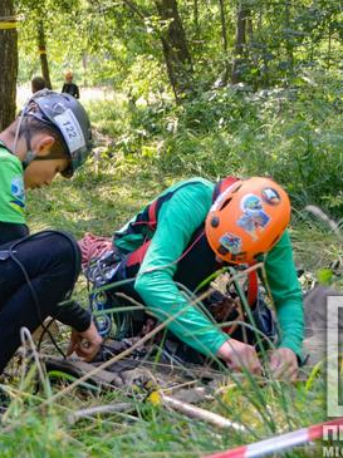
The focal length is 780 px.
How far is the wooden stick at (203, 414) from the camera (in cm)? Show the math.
Edges: (159, 398), (248, 431)
Real span ≈ 26.4 cm
Span in pixels = √((248 − 159)² + (431 − 398)²) = 95 px
Distance from the camera = focal length × real span / span in pixels = 780 × 26.4 / 95 = 216.8 cm
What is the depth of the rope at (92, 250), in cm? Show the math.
Edges: (86, 232), (86, 268)
Real span ≈ 16.4 cm
Span in pixels = 268 − 232 = 36 px
Distance from the camera = focal length × real span / span in pixels = 780 × 16.4 / 36 = 355.3 cm
